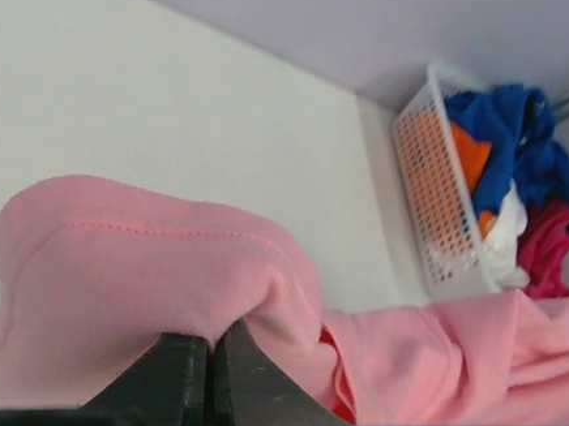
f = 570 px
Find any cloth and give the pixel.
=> (129, 267)
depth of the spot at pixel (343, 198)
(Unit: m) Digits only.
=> 0.730
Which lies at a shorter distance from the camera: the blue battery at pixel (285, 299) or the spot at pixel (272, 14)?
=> not in the image
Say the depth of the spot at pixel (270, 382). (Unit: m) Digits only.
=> 0.090
